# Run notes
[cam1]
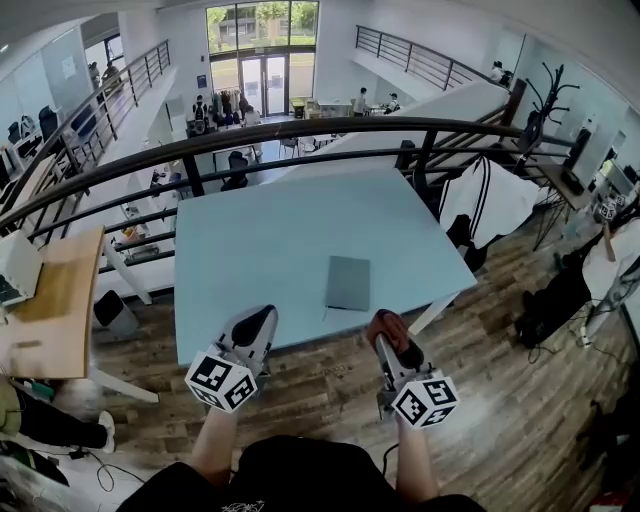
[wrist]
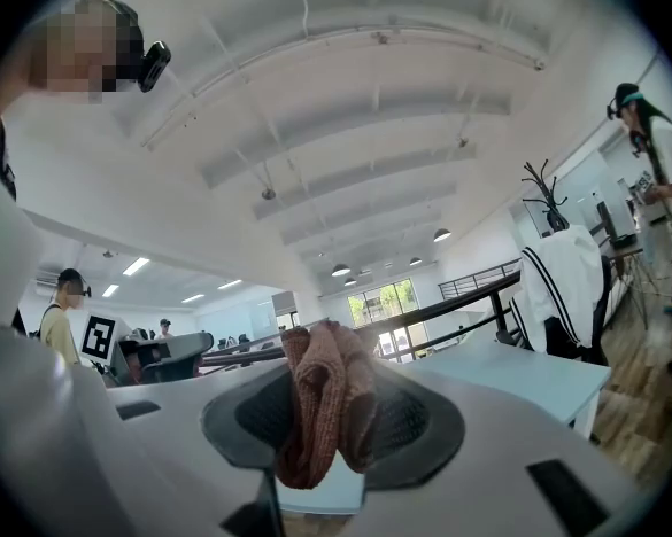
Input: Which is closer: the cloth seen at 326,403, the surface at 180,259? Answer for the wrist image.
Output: Going with the cloth seen at 326,403.
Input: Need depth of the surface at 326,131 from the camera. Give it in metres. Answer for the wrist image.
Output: It's 2.23 m away.
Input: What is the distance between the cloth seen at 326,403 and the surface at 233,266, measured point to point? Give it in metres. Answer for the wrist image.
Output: Looks like 3.41 m.
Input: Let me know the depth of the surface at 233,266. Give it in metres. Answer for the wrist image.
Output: It's about 2.91 m away.
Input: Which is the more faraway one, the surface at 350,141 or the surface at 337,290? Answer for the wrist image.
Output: The surface at 337,290 is further away.
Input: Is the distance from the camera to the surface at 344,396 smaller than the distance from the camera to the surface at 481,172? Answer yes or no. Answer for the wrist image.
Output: yes
